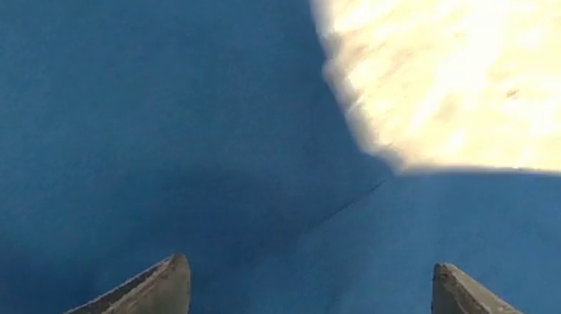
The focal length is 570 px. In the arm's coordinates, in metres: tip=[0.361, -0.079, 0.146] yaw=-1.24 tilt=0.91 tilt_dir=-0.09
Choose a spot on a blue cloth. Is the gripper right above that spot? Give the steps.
Blue cloth: pixel (139, 110)
Spot straight below the gripper: (189, 223)
Offset right in the image: about -0.022 m
Offset up in the image: about 0.052 m
Image right, in the arm's axes = (cos(yaw), sin(yaw)) = (cos(-1.24), sin(-1.24)) = (0.325, -0.946)
Image up, in the arm's axes = (-sin(yaw), cos(yaw)) = (0.946, 0.325)
Move = offset right * image right + offset up * image up = -0.022 * (0.325, -0.946) + 0.052 * (0.946, 0.325) = (0.042, 0.038) m
Goal = tip + move = (0.361, -0.079) + (0.042, 0.038) = (0.403, -0.041) m
Length of the move = sqrt(0.042^2 + 0.038^2) = 0.057 m
Lined up (within 0.02 m)? 0.057 >= 0.02, so no
